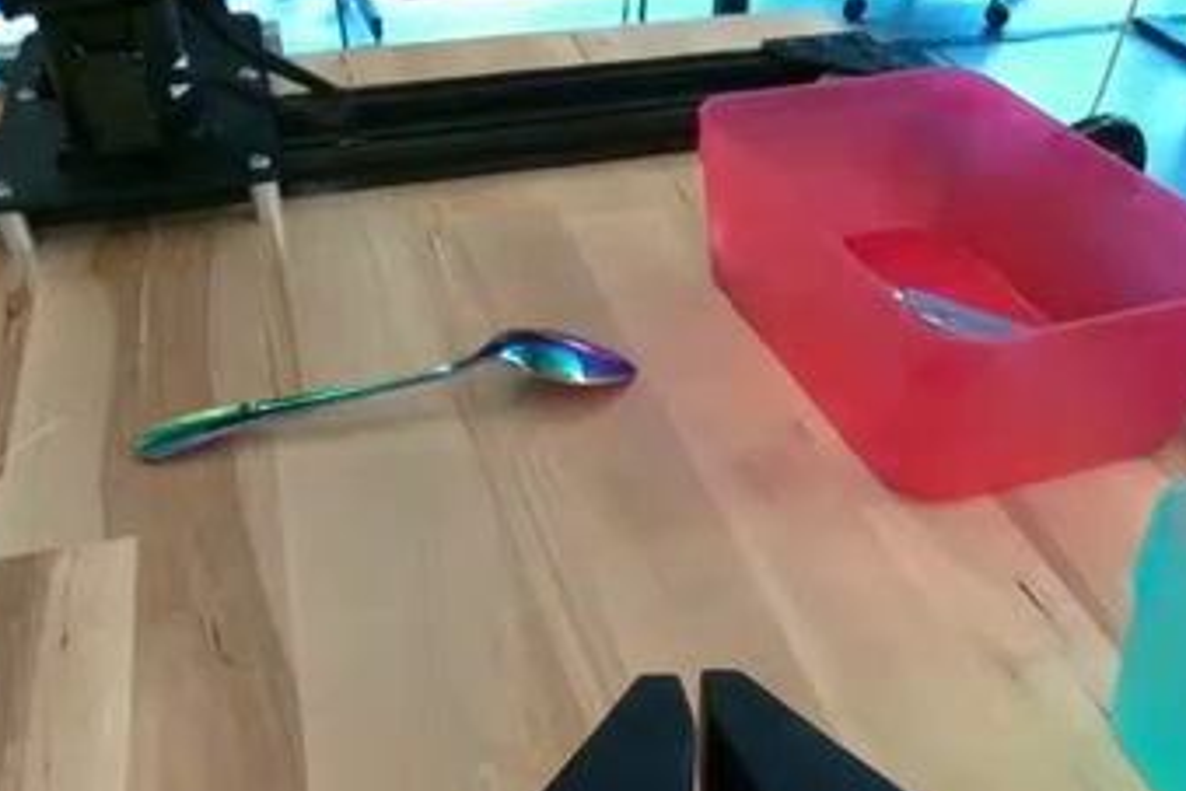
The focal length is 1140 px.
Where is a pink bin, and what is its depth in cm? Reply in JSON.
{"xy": [900, 190], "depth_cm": 48.5}
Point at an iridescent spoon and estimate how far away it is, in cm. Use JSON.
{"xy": [551, 355], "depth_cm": 40.1}
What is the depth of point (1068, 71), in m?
2.91
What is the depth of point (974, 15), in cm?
323.0
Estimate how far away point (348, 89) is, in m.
0.59
